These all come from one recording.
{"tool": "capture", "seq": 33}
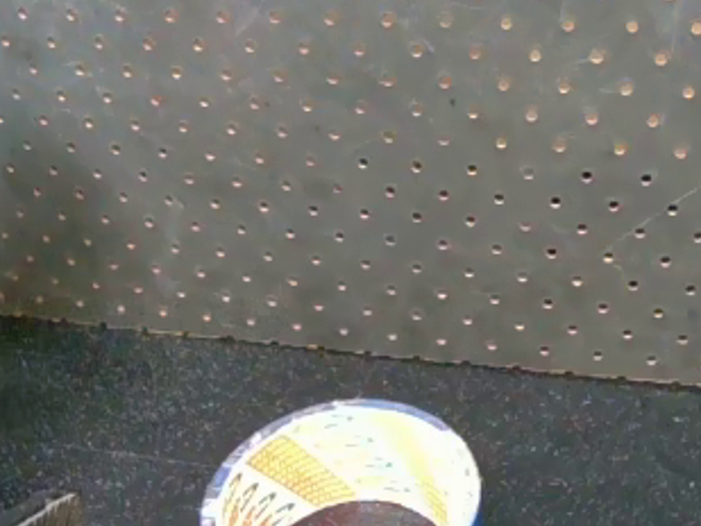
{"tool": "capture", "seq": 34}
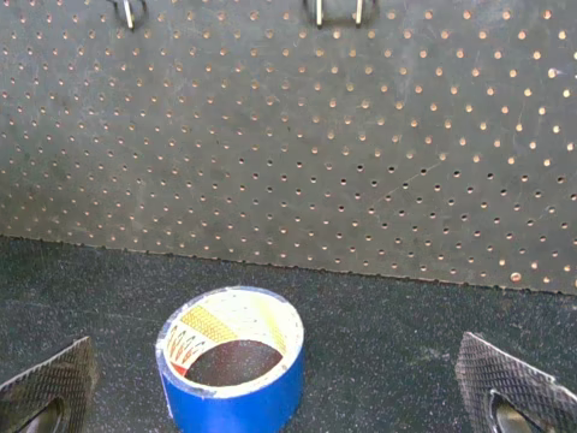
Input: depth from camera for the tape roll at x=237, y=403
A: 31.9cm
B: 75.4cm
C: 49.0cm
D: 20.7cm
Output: D: 20.7cm
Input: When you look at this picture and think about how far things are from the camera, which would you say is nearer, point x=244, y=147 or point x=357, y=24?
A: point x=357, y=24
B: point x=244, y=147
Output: A: point x=357, y=24
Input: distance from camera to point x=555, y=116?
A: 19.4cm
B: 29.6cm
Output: B: 29.6cm
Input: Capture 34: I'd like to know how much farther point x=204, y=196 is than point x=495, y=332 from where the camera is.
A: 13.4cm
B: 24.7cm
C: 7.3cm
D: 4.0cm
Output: C: 7.3cm
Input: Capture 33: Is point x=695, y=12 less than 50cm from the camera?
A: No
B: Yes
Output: B: Yes
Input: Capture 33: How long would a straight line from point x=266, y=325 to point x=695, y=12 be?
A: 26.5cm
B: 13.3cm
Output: A: 26.5cm
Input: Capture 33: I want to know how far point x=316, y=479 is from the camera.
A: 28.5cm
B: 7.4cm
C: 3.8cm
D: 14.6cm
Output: A: 28.5cm
